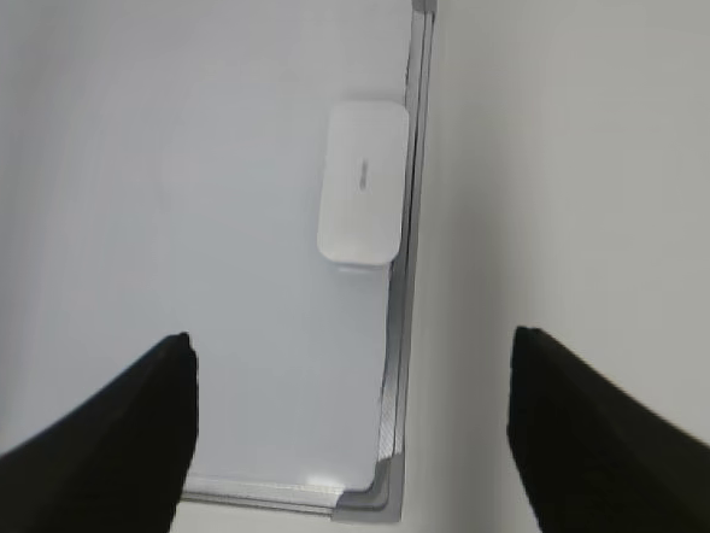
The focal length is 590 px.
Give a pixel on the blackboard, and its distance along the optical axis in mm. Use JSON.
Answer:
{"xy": [150, 163], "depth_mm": 479}

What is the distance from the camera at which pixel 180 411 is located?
10.8 centimetres

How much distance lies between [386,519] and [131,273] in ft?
0.85

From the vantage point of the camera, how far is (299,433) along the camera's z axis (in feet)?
1.41

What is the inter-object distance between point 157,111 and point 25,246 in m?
0.15

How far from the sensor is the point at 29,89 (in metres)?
0.50

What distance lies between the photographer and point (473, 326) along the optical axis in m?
0.44

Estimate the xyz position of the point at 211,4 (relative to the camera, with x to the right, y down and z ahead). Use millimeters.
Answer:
(-123, -226, 506)

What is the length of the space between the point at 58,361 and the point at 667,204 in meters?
0.47

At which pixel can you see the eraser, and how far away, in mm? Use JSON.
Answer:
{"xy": [362, 182], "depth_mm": 442}

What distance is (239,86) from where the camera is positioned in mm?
488

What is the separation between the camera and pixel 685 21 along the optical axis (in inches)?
18.91

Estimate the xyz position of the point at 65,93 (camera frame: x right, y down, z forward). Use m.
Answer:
(-0.242, -0.145, 0.496)

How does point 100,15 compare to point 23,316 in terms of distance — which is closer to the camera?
point 23,316

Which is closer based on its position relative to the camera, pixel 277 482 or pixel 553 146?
pixel 277 482

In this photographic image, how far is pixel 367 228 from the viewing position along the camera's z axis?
0.43m

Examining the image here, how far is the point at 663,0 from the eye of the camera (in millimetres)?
485

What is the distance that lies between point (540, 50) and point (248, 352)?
13.26 inches
